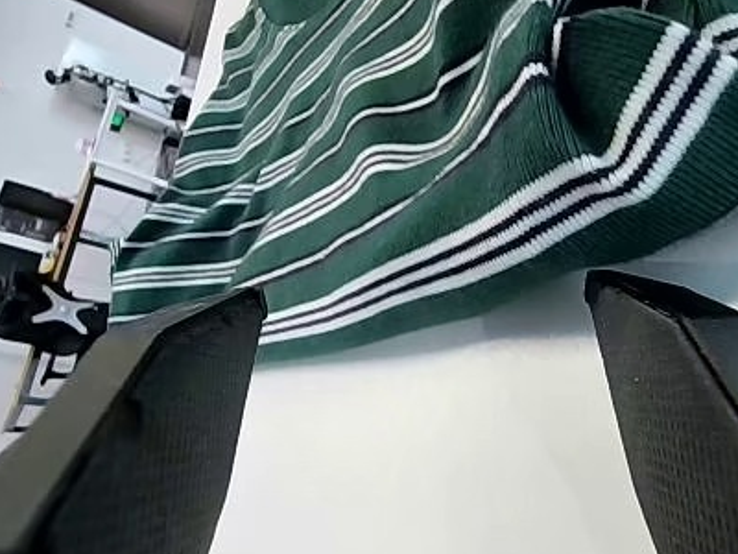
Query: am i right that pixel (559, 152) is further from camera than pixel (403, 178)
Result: No
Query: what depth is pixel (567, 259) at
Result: 0.098 m
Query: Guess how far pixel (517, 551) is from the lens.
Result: 0.103 m
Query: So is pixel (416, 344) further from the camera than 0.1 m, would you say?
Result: Yes
